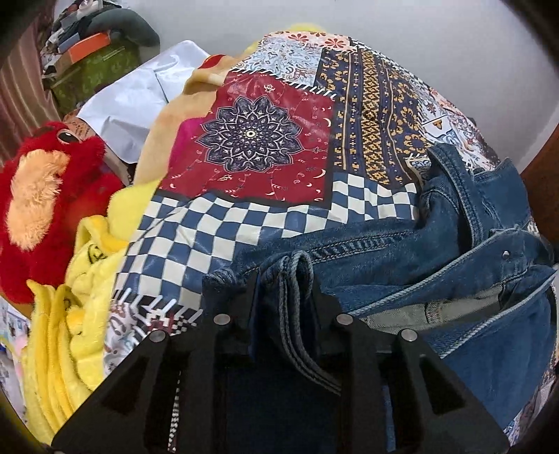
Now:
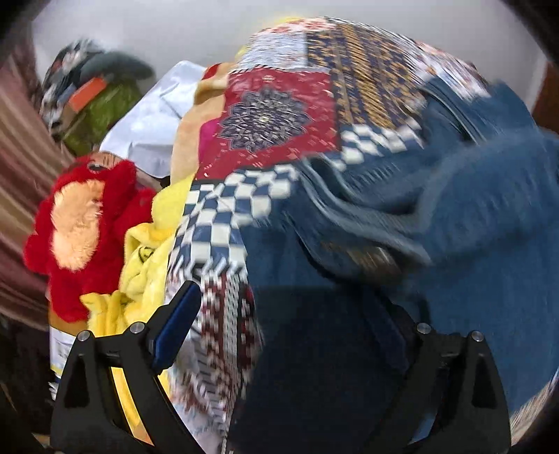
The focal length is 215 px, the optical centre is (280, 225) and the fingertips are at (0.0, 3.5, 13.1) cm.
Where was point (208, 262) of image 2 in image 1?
[157, 298]
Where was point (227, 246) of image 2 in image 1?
[180, 285]
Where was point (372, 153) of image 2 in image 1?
[359, 211]
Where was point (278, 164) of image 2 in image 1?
[253, 199]
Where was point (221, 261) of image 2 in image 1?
[171, 302]
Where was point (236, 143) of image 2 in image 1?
[213, 155]
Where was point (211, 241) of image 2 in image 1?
[162, 276]
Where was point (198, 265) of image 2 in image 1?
[145, 299]
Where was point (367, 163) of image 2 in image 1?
[352, 228]
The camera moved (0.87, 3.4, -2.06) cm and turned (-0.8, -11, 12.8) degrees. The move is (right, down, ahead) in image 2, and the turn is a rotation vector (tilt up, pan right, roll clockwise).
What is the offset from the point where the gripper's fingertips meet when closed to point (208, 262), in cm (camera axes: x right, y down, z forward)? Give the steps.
In image 1: (157, 298)
Lens distortion: too large to triangulate
Estimated depth ≈ 15.4 cm
Right of the camera ≈ -5.4 cm
Down from the camera ≈ 2.8 cm
Offset = (right, down, depth) − fingertips = (-5.4, 2.8, 15.4) − (0.0, 3.5, 13.1) = (-5.4, -0.7, 2.3) cm
Between the fingers? no
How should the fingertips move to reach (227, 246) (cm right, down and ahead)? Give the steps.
In image 1: (180, 285)
Lens distortion: too large to triangulate
Estimated depth ≈ 15.5 cm
Right of the camera = (x − centre x) × depth ÷ focal length = (227 − 280) × 15.5 ÷ 215 = -3.8 cm
Down from the camera = (y − centre y) × depth ÷ focal length = (246 − 225) × 15.5 ÷ 215 = 1.5 cm
Offset = (right, down, depth) − fingertips = (-3.8, 1.5, 15.5) − (0.0, 3.5, 13.1) = (-3.8, -2.0, 2.4) cm
Between the fingers? no
